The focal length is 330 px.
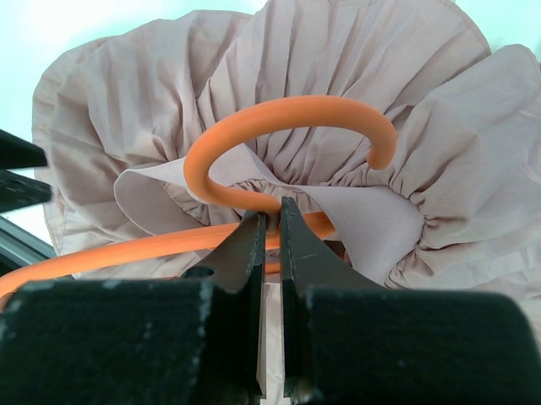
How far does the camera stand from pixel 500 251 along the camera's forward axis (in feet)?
0.729

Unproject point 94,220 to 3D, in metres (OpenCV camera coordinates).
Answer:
(-0.141, 0.024, 0.274)

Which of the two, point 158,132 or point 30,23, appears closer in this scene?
point 158,132

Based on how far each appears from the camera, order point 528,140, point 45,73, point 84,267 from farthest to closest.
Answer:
1. point 45,73
2. point 528,140
3. point 84,267

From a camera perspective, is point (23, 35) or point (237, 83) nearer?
point (237, 83)

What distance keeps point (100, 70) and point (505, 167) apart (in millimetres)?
312

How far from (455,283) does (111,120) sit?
277 millimetres

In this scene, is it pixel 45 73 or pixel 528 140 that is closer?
pixel 528 140

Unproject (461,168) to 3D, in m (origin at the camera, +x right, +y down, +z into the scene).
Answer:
(0.126, -0.015, 0.222)

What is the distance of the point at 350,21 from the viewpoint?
0.270 m

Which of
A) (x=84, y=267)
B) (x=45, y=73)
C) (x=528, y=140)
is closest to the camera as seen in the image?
(x=84, y=267)

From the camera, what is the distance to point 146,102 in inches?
10.38

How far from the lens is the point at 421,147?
9.06 inches

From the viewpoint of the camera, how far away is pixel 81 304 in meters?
0.036

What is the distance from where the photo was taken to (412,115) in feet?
0.771

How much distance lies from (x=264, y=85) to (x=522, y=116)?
185 mm

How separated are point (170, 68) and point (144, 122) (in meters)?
0.048

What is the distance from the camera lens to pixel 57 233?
0.305 metres

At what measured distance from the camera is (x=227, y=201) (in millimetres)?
123

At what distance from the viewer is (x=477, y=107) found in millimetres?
234

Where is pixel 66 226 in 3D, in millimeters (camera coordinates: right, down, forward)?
(-178, 32, 299)

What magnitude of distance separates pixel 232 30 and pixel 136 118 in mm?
109

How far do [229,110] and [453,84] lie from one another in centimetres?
16.0
